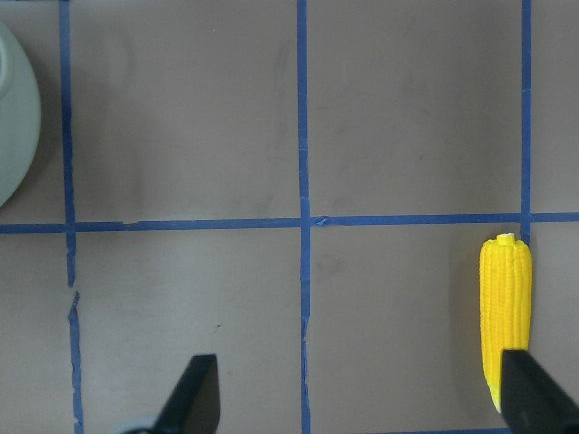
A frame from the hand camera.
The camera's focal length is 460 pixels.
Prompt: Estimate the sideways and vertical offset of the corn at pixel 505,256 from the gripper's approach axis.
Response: right by 16.5 cm; down by 3.3 cm

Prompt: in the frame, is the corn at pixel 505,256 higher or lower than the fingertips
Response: higher

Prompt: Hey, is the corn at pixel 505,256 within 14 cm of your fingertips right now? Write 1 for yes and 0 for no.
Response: 0

